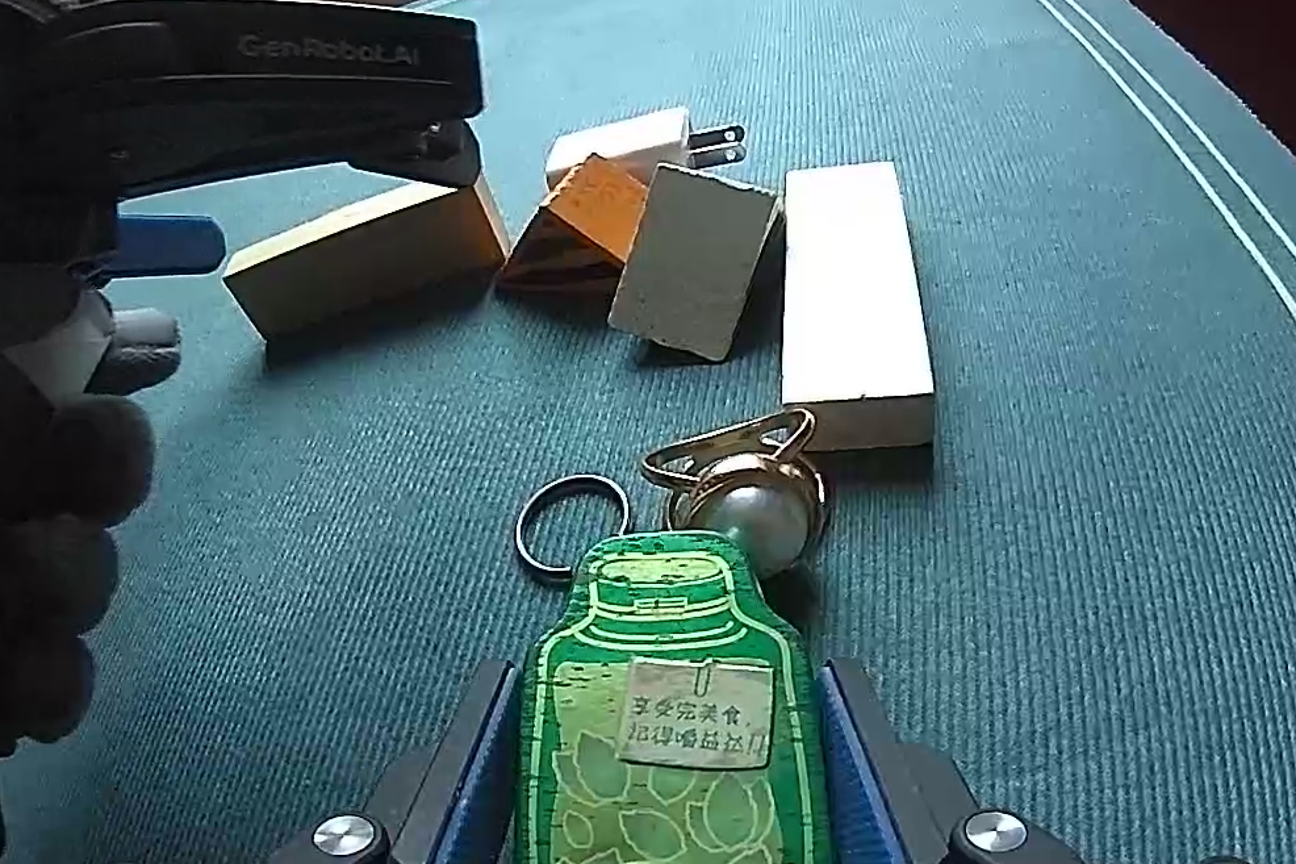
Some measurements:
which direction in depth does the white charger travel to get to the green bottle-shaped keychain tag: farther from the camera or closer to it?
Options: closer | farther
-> closer
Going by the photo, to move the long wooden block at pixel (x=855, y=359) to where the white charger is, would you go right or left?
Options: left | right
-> left
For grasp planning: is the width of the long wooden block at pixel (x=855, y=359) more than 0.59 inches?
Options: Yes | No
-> Yes
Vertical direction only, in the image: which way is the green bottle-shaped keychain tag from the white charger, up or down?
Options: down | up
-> down
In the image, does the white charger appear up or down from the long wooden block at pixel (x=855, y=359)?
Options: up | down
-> up
